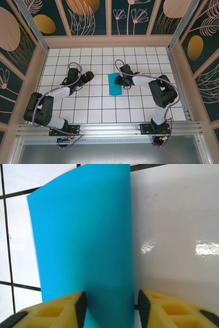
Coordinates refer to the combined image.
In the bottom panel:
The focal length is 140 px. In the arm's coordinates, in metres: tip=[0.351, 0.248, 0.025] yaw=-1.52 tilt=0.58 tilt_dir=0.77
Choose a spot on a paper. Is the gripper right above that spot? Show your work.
Paper: pixel (82, 232)
Going straight down, the gripper lands at: (112, 297)
Offset right in the image ≈ -0.021 m
Offset up in the image ≈ 0.045 m
Image right, in the arm's axes = (cos(yaw), sin(yaw)) = (cos(-1.52), sin(-1.52)) = (0.051, -0.999)
Image up, in the arm's axes = (-sin(yaw), cos(yaw)) = (0.999, 0.051)
Move = offset right × image right + offset up × image up = -0.021 × (0.051, -0.999) + 0.045 × (0.999, 0.051) = (0.044, 0.023) m
New position = tip + move = (0.351, 0.248) + (0.044, 0.023) = (0.395, 0.271) m
Distance to move = √(0.044² + 0.023²) = 0.050 m
Lined up (within 0.02 m)? 0.050 ≥ 0.02, so no
